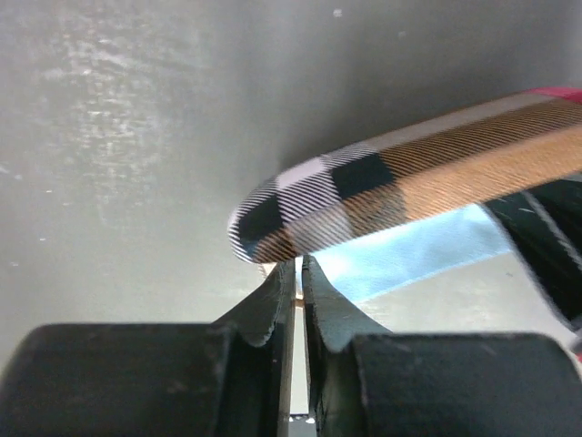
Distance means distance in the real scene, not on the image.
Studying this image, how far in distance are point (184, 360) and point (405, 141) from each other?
9.6 cm

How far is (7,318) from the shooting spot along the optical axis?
0.662 ft

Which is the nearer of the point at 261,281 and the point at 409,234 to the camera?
the point at 409,234

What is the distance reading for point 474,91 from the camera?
0.16 m

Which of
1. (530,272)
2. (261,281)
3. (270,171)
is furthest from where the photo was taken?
(261,281)

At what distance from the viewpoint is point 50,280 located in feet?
0.63

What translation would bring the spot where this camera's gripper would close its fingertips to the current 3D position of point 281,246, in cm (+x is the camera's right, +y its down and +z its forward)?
(-0.5, -1.1, -4.8)

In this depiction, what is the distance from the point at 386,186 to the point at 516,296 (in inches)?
7.10

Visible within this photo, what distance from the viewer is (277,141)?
0.544 ft

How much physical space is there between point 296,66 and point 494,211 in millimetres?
110

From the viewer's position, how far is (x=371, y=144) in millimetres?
115

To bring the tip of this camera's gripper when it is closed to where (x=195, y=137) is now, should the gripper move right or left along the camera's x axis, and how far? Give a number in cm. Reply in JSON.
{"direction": "left", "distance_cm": 4.6}

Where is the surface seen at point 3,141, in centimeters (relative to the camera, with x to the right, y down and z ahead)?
(-13.0, -3.4, 15.6)

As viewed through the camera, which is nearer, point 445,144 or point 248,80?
point 445,144

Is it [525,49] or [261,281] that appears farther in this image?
[261,281]

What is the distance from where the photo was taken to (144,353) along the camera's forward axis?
0.03 meters

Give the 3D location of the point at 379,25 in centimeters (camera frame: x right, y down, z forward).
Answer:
(3.5, -8.0, 14.6)

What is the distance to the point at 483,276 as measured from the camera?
0.702 feet

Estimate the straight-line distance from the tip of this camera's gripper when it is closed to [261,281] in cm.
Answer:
6.0

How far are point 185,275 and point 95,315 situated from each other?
6.2cm

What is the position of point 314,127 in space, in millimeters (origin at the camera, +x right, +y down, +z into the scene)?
(9, -42, 164)

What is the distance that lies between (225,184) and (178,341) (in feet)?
0.48

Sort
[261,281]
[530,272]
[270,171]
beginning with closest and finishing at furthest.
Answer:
[530,272] → [270,171] → [261,281]

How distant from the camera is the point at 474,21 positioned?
14.7cm

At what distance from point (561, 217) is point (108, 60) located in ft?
0.62

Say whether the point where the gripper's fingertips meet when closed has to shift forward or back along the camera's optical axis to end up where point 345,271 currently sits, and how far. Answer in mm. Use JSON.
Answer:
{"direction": "forward", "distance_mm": 26}

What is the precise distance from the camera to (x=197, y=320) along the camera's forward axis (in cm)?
21.3
